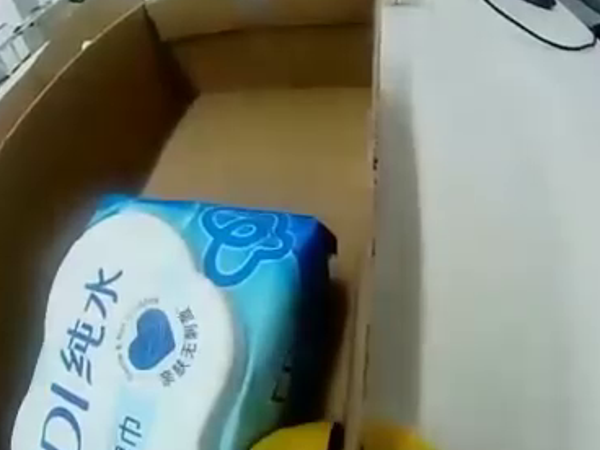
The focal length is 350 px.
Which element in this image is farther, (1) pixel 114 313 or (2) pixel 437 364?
(2) pixel 437 364

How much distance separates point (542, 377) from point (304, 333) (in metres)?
0.11

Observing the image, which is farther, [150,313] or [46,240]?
[46,240]

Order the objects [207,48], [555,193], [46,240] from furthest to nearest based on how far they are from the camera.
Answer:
[207,48]
[555,193]
[46,240]

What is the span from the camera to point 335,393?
0.388 feet

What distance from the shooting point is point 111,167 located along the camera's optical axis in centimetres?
17.6

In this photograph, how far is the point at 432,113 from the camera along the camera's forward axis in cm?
20.5

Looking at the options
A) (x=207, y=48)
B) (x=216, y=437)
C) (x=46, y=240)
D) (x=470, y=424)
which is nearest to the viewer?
(x=216, y=437)

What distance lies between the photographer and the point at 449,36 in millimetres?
272

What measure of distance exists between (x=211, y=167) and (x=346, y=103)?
0.310ft

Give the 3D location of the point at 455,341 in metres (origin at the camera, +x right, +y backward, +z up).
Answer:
(0.064, -0.125, -0.047)

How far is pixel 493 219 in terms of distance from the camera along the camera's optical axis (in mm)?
155

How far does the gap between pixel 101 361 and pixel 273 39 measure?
0.20 meters

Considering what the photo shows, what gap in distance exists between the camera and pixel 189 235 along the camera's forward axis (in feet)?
0.34

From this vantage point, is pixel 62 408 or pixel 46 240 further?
pixel 46 240

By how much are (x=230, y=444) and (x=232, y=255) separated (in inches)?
2.01

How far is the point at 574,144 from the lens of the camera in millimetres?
180

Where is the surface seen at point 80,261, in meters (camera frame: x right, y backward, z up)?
(-0.071, -0.093, -0.009)

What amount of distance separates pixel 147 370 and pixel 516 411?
0.439 feet

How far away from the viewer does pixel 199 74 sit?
230 millimetres

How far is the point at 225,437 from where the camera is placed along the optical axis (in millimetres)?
67

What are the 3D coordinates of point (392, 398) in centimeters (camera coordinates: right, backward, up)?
(3.5, -11.6, -6.6)

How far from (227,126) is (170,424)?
7.38 inches
